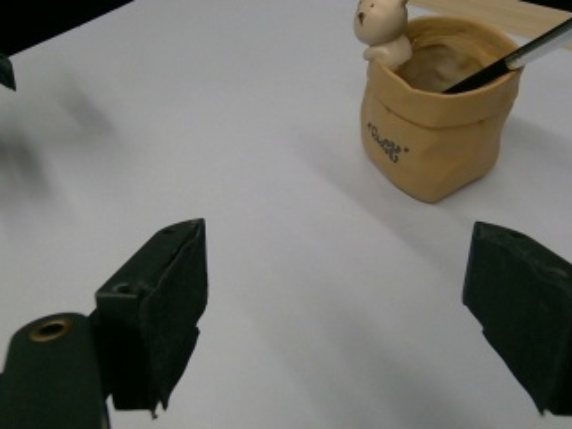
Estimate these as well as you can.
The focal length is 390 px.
- What's the camera's distance to the surface at <360, 249>? In mm, please. Roughly is fine. Write numbers in words.
- Two hundred seventeen millimetres.
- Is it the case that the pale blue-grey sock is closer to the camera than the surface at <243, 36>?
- Not in frame.
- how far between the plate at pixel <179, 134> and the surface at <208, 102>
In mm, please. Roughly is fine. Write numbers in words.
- No plate in this image.
- Locate the black stick with one point.
- <537, 45>
